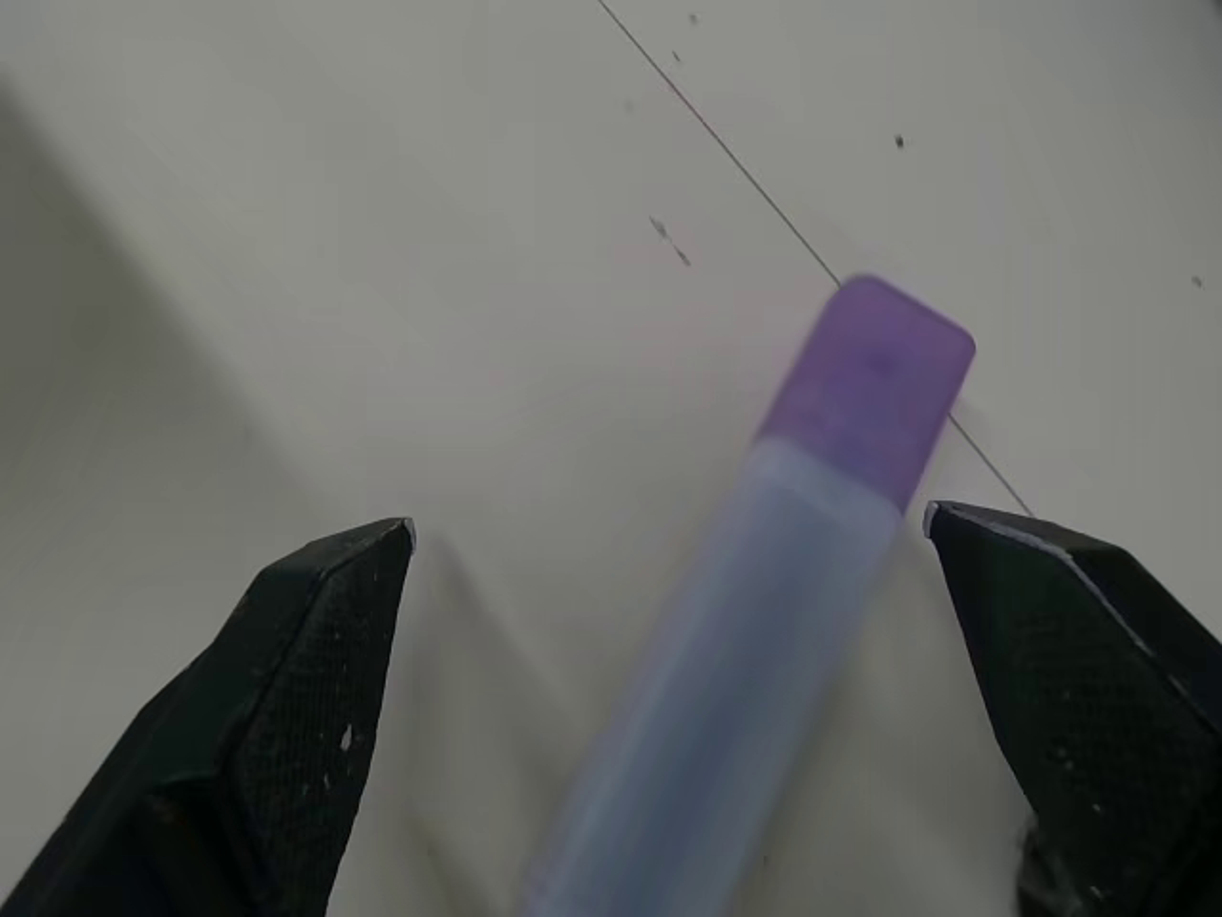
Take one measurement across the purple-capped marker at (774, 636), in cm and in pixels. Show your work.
Actual span ≈ 2.4 cm
Edges: (680, 587), (836, 668)
Span in pixels = √((836 - 680)² + (668 - 587)²) = 176 px
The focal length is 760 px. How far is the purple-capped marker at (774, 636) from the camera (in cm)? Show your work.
Depth = focal length · actual span / span in pixels = 760 · 2.4 / 176 = 10.4 cm
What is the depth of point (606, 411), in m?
0.122
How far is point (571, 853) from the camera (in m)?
0.094
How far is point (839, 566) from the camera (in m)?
0.102
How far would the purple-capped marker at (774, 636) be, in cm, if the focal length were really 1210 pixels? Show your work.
Depth = focal length · actual span / span in pixels = 1210 · 2.4 / 176 = 16.5 cm
